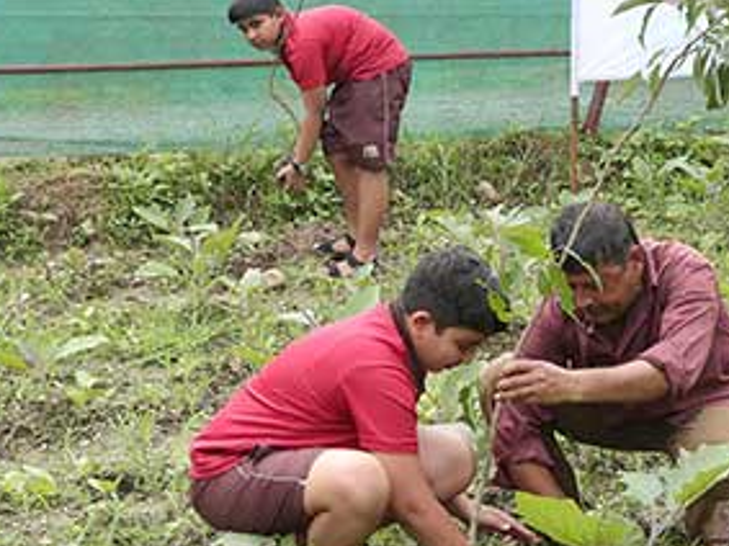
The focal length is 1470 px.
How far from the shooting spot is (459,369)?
296 centimetres

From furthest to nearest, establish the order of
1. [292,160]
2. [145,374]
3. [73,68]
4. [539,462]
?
[73,68] > [292,160] > [145,374] > [539,462]

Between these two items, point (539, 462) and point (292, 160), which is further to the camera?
point (292, 160)

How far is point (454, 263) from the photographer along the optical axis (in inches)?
106

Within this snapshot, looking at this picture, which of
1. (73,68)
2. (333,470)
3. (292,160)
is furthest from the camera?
(73,68)

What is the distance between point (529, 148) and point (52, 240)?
235 centimetres

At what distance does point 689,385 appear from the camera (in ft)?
9.51

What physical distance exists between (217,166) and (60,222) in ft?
2.47

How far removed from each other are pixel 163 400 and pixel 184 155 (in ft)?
8.75

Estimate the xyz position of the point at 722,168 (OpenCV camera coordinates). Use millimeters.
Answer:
(1645, -479, 6622)

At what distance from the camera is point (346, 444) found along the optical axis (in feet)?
9.37

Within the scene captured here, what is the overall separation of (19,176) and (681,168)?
9.77 feet

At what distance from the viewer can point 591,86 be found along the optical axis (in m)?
7.60

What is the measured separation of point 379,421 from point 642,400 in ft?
1.83

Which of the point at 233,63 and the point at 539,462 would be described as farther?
the point at 233,63

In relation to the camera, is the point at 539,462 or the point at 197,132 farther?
the point at 197,132

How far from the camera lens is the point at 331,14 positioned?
569 centimetres

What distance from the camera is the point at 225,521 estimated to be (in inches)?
114

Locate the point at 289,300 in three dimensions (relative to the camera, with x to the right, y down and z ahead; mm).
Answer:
(-266, 97, 5456)

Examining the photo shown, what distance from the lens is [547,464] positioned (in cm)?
323

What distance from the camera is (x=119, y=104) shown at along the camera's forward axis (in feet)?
23.1

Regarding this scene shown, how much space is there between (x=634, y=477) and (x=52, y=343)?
2.40 metres

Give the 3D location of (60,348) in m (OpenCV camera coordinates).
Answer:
(-0.87, 0.22, 4.43)
